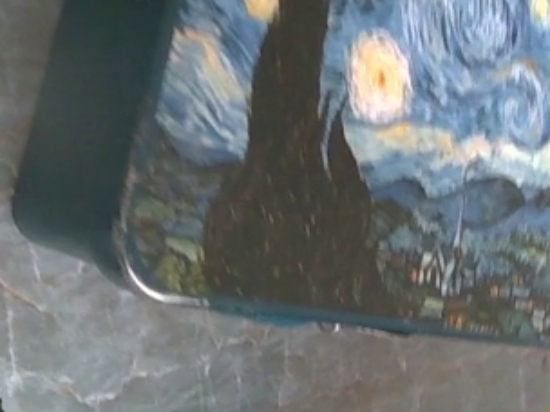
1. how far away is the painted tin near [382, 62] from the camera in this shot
Approximately 17.6 centimetres.
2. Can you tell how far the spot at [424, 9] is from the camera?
Approximately 18.4 centimetres.
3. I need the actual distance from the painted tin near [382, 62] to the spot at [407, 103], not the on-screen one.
Approximately 1.4 centimetres.
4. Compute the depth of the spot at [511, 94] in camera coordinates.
Approximately 21.0 centimetres.
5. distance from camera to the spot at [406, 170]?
Approximately 18.4 centimetres.
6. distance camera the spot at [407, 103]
Approximately 18.3 centimetres.
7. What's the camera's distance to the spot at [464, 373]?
Approximately 32.5 centimetres.
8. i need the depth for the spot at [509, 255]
Approximately 21.4 centimetres.
